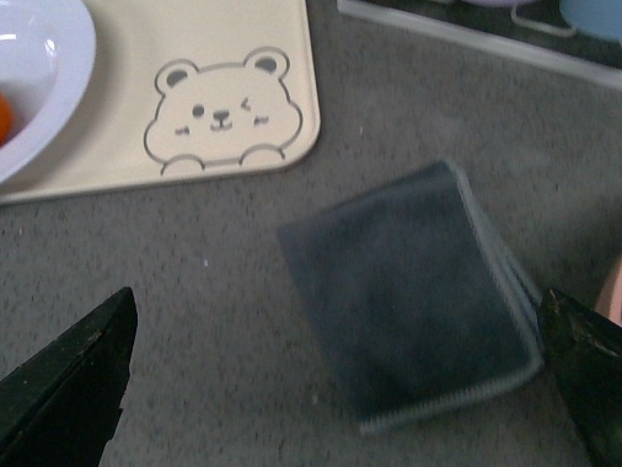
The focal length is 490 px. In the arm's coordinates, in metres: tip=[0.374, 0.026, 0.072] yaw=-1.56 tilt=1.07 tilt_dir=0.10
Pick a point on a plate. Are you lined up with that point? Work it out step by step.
Plate: pixel (17, 23)
Going straight down, the gripper lands at: (353, 409)
Gap right in the image: about -0.259 m
Gap up in the image: about 0.290 m
Image right, in the arm's axes = (cos(yaw), sin(yaw)) = (cos(-1.56), sin(-1.56)) = (0.011, -1.000)
Image up, in the arm's axes = (-sin(yaw), cos(yaw)) = (1.000, 0.011)
Move = gap right * image right + gap up * image up = -0.259 * (0.011, -1.000) + 0.290 * (1.000, 0.011) = (0.287, 0.262) m
Goal = tip + move = (0.374, 0.026) + (0.287, 0.262) = (0.661, 0.288) m
Distance to move = sqrt(0.287^2 + 0.262^2) = 0.389 m
Lined up (within 0.02 m)? 0.389 >= 0.02, so no
